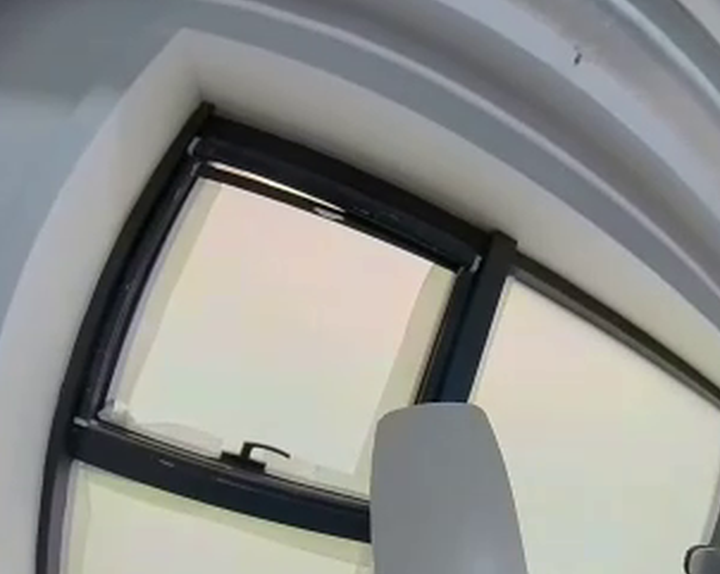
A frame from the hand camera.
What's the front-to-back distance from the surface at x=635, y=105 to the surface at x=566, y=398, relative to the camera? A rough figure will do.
Just about 347 mm.
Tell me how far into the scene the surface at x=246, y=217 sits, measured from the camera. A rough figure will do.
The surface at x=246, y=217 sits about 1071 mm away.
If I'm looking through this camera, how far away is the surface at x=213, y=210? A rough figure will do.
I'd estimate 1066 mm.
